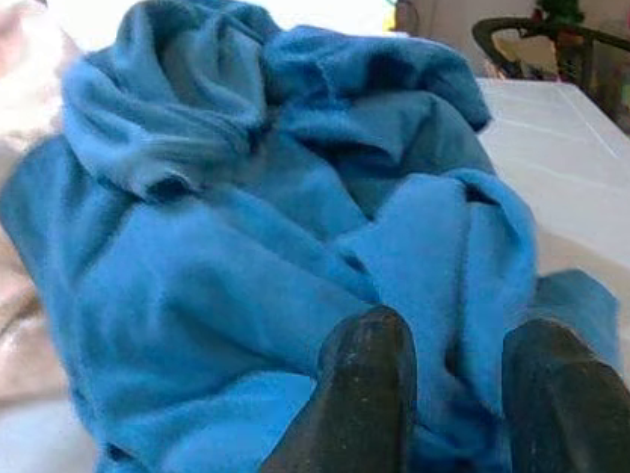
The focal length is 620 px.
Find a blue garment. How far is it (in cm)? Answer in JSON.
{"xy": [250, 183], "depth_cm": 20.9}
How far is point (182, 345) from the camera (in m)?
0.160
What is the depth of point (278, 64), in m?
0.247
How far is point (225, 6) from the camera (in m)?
0.268
